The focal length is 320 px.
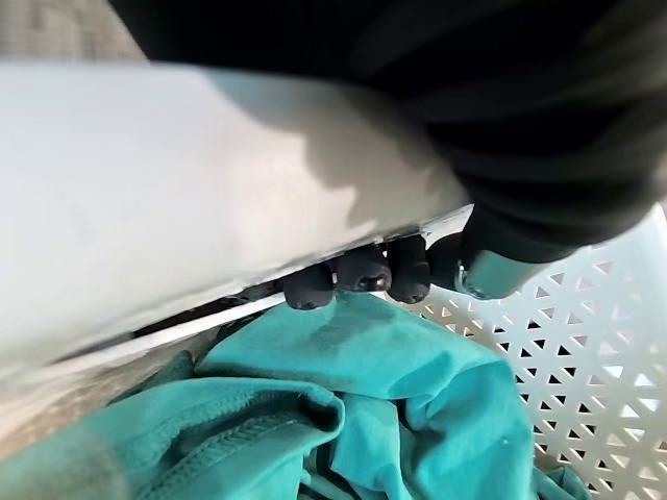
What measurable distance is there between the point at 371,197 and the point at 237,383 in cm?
8.5

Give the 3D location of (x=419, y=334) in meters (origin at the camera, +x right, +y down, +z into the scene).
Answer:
(0.037, 0.031, 0.154)

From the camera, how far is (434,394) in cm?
14.9

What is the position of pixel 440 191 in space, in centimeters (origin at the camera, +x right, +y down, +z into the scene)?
(2.4, -1.9, 8.0)

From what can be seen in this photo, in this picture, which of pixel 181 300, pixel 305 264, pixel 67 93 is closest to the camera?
pixel 67 93

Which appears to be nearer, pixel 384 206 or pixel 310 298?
pixel 384 206

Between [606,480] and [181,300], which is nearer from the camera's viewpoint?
[181,300]

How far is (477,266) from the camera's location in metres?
0.093

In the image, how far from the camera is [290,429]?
0.113 meters

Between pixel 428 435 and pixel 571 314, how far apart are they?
0.367 feet

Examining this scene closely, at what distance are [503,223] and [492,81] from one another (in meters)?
0.034

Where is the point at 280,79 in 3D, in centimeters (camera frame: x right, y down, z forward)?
(-1.0, -3.2, 5.4)

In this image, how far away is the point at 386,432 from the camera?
0.442 feet

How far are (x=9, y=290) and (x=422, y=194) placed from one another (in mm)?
75

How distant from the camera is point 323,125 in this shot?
0.059m

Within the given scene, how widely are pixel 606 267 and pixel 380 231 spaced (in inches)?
6.21

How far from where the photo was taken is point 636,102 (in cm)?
4.3

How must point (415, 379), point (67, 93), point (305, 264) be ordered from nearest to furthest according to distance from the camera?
point (67, 93) < point (305, 264) < point (415, 379)

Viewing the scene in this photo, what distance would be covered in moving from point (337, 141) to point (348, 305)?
0.102 meters

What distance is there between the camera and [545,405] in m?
0.208

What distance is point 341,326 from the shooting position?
0.480 ft

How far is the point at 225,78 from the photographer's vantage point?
0.051 meters

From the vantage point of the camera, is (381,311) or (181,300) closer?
(181,300)
